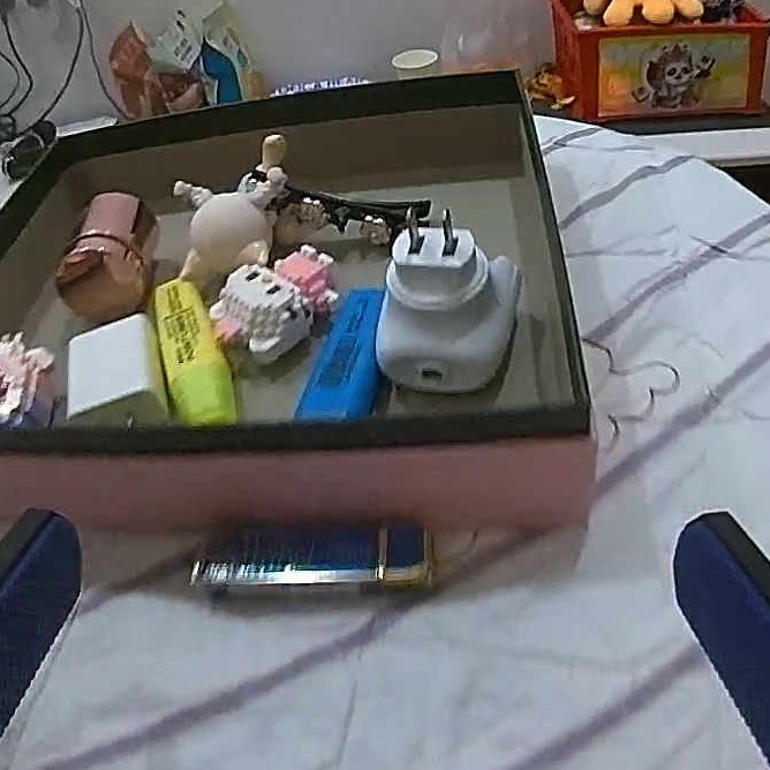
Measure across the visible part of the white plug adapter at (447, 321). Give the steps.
Real span ≈ 6.2 cm
Edges: (435, 395), (462, 230)
Span in pixels = √((462 - 435)² + (395 - 230)²) = 167 px
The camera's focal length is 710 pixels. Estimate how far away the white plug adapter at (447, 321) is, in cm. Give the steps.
Depth = focal length · real span / span in pixels = 710 · 6.2 / 167 = 26.4 cm
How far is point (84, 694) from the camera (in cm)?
20.2
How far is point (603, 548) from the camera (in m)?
0.215
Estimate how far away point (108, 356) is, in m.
0.291
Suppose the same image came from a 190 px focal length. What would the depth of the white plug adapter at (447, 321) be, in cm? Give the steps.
Depth = focal length · real span / span in pixels = 190 · 6.2 / 167 = 7.1 cm
